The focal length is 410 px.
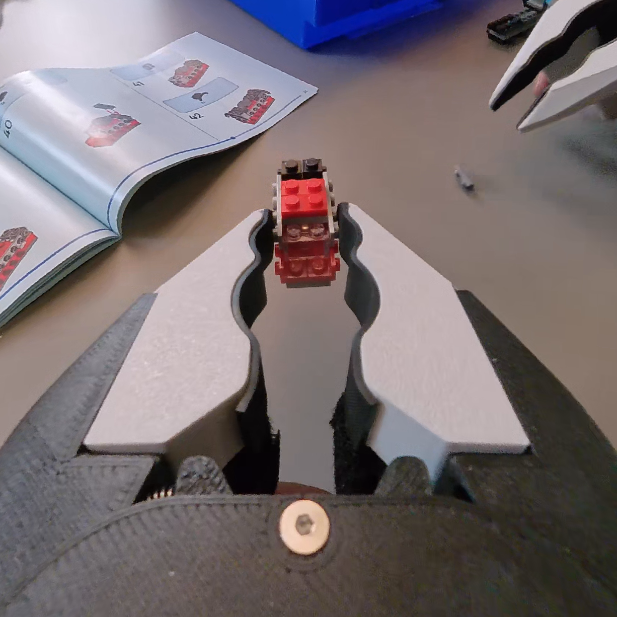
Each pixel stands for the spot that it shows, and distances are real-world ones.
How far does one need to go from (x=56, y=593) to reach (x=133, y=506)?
0.01m

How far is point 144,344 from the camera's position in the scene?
8.2cm

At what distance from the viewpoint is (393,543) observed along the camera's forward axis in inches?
2.11

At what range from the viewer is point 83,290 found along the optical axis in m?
0.19

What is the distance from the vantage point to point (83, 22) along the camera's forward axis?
0.31 metres

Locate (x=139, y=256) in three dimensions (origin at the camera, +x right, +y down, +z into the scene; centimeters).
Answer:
(-8.7, -2.8, 20.5)

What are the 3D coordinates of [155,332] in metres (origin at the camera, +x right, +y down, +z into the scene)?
(-0.032, 0.004, 0.085)

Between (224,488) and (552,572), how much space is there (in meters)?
0.04

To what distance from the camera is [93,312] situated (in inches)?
7.45

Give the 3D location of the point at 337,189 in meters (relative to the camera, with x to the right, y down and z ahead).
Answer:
(0.017, -0.073, 0.237)

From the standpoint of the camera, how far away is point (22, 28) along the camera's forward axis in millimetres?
296

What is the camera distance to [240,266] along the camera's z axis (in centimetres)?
10.2

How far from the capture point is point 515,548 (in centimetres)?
5.3

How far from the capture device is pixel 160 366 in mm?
78
